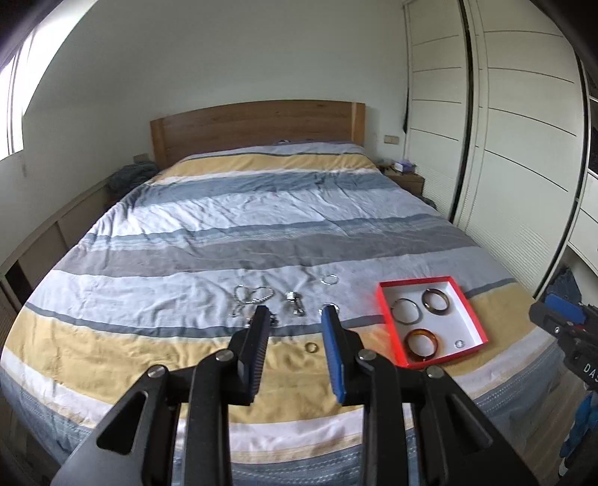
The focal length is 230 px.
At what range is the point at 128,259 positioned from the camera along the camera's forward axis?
60.7 centimetres

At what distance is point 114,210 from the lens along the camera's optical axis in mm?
902

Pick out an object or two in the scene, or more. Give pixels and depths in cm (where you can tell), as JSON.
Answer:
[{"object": "small clear ring", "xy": [459, 343]}, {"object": "striped bed", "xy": [239, 209], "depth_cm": 90.5}, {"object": "silver hoop", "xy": [329, 279]}, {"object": "small gold ring", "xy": [311, 347]}]

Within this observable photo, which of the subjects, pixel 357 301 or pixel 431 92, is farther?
pixel 431 92

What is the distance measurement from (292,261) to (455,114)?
1677 millimetres

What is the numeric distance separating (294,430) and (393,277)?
41.7 cm

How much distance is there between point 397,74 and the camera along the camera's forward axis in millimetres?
1521

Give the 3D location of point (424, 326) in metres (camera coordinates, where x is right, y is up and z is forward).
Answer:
(0.269, -0.158, 0.410)

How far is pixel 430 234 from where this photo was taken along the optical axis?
720 millimetres

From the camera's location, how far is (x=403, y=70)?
1.498 metres

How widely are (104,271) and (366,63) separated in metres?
2.328

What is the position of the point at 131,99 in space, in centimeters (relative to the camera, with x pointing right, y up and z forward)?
(-146.8, 136.0, 129.8)

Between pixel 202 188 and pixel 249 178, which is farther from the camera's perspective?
pixel 249 178

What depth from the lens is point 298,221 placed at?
0.800 meters

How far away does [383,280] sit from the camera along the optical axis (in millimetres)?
526

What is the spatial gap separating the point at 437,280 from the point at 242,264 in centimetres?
50.0

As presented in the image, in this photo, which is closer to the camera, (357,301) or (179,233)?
(357,301)

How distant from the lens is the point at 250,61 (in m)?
1.376
